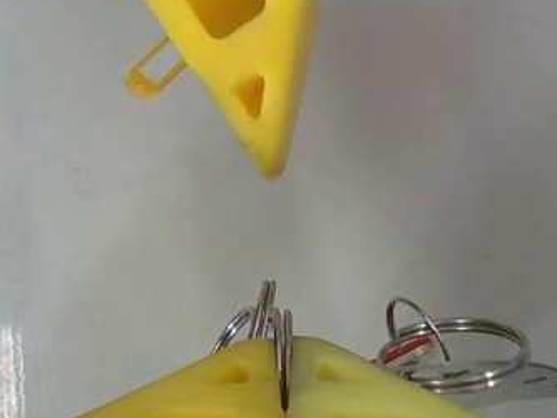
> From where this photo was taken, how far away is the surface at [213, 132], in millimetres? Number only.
344
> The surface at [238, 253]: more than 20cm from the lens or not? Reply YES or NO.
YES
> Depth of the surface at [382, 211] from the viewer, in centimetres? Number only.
31.6
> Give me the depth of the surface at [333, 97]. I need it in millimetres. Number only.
350
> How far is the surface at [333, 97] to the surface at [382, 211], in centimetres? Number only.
7.2
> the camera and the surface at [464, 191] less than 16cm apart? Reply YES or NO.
NO
